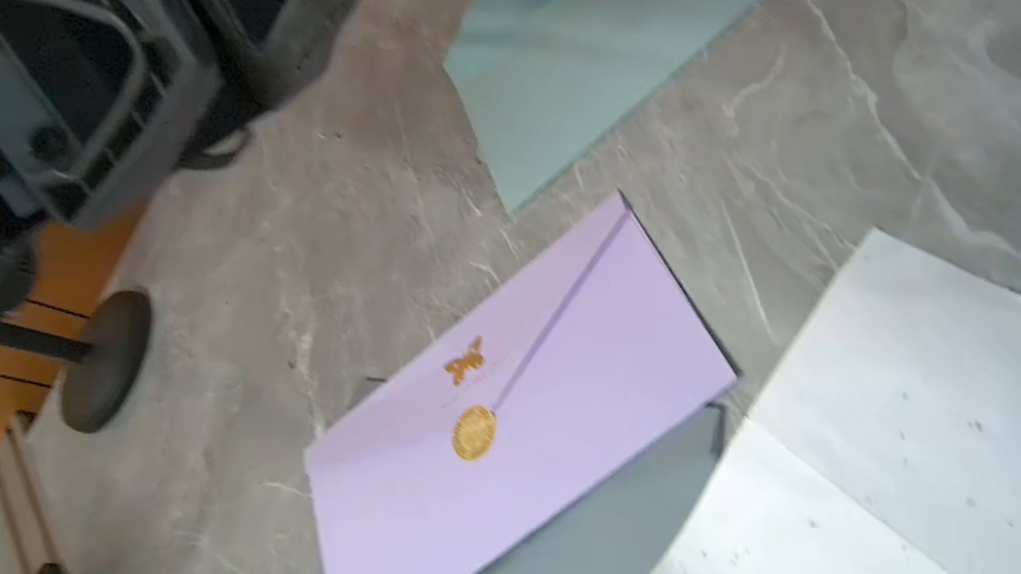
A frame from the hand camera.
| the gold seal near [474, 429] → the purple envelope near [586, 359] length (cm) | 6.5 |
